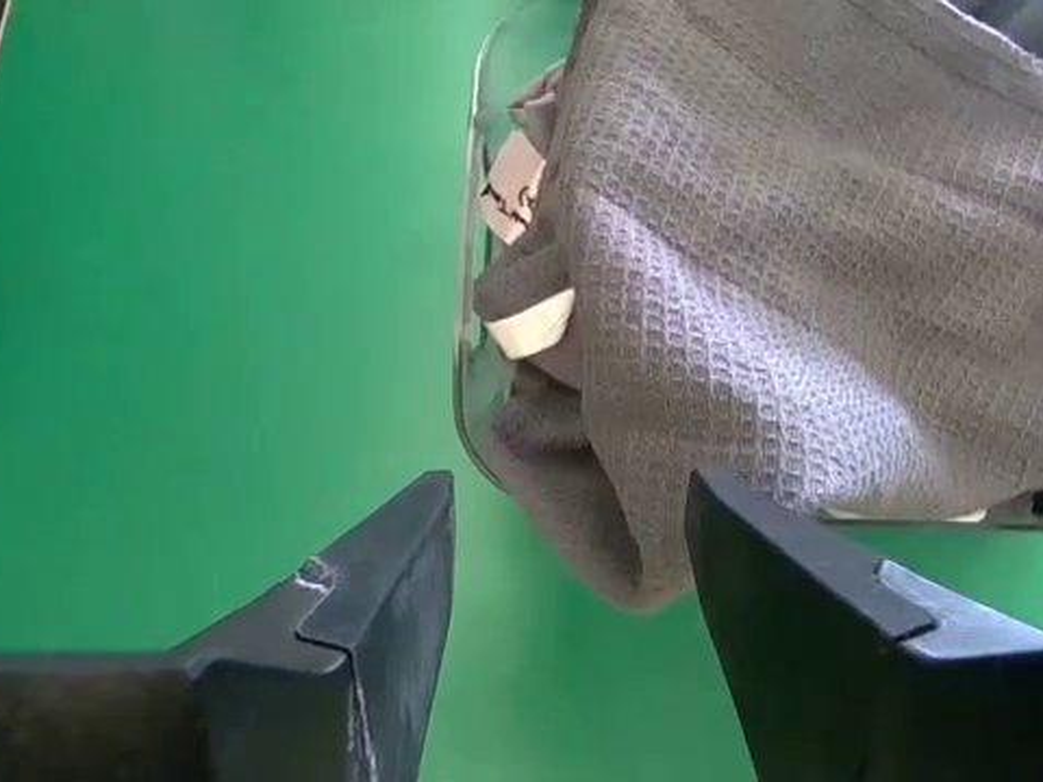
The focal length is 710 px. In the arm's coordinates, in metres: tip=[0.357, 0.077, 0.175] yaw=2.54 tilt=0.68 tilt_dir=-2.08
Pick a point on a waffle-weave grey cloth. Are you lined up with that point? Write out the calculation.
Waffle-weave grey cloth: at (850, 283)
Spot straight below the gripper: (586, 550)
Gap right in the image ≈ 0.070 m
Gap up in the image ≈ 0.068 m
Image right, in the arm's axes = (cos(yaw), sin(yaw)) = (cos(2.54), sin(2.54)) = (-0.824, 0.566)
Image up, in the arm's axes = (-sin(yaw), cos(yaw)) = (-0.566, -0.824)
Move = gap right × image right + gap up × image up = 0.070 × (-0.824, 0.566) + 0.068 × (-0.566, -0.824) = (-0.096, -0.016) m
New position = tip + move = (0.357, 0.077) + (-0.096, -0.016) = (0.261, 0.061) m
Distance to move = √((-0.096)² + (-0.016)²) = 0.097 m
Lined up (within 0.02 m)? 0.097 ≥ 0.02, so no
